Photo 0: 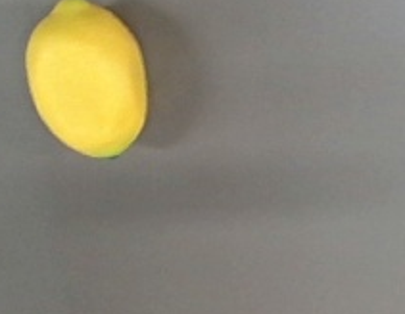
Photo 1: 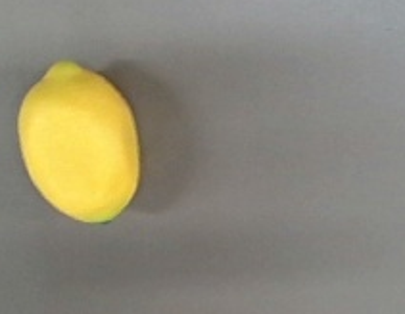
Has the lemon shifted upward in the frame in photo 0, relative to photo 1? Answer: yes
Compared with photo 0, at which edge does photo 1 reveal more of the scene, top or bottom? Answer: top
